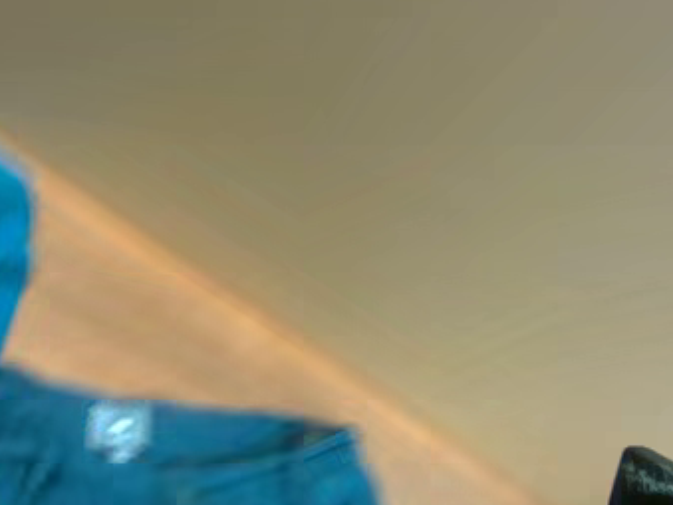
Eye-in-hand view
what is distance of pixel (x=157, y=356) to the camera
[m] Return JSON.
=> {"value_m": 0.487}
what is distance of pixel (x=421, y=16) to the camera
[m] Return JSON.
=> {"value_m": 0.384}
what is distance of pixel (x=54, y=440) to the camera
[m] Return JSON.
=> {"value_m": 0.391}
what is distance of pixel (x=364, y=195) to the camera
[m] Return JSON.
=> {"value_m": 0.479}
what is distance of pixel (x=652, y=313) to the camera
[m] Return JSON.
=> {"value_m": 0.513}
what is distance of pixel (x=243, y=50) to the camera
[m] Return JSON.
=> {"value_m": 0.415}
